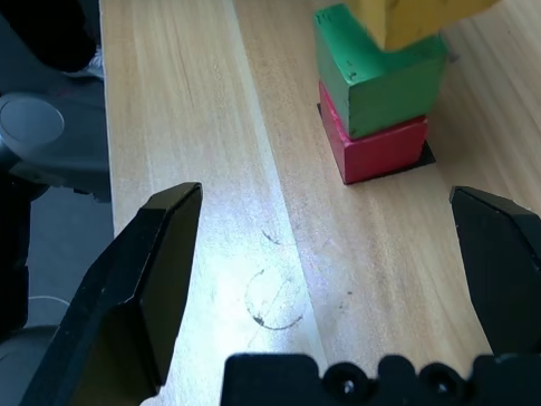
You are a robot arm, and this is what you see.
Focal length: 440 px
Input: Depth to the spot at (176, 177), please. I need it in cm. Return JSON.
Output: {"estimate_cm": 24.0}
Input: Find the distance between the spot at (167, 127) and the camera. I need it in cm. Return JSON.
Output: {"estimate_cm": 25.5}
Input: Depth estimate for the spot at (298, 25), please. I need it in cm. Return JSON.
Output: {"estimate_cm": 27.3}
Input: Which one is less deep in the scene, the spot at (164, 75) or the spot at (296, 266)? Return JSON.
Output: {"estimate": "spot at (296, 266)"}
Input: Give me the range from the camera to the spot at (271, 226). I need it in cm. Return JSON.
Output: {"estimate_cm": 22.3}
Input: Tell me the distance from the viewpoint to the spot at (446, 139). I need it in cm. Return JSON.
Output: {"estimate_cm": 22.6}
